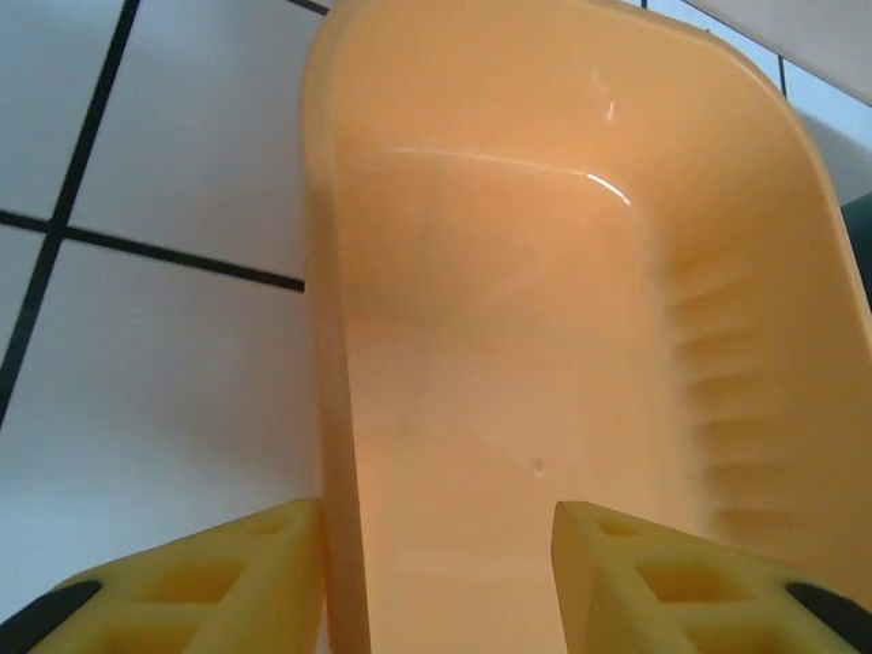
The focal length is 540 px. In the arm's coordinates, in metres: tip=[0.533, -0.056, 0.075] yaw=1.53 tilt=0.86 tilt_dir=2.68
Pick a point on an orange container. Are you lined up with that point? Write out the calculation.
Orange container: at (586, 292)
Spot straight below the gripper: (346, 515)
Error right in the image: about 0.086 m
Error up in the image: about 0.077 m
Image right, in the arm's axes = (cos(yaw), sin(yaw)) = (cos(1.53), sin(1.53)) = (0.041, 0.999)
Image up, in the arm's axes = (-sin(yaw), cos(yaw)) = (-0.999, 0.041)
Move = error right * image right + error up * image up = 0.086 * (0.041, 0.999) + 0.077 * (-0.999, 0.041) = (-0.073, 0.089) m
Goal = tip + move = (0.533, -0.056) + (-0.073, 0.089) = (0.460, 0.033) m
Distance to move = sqrt((-0.073)^2 + 0.089^2) = 0.115 m
Lined up (within 0.02 m)? 0.115 >= 0.02, so no
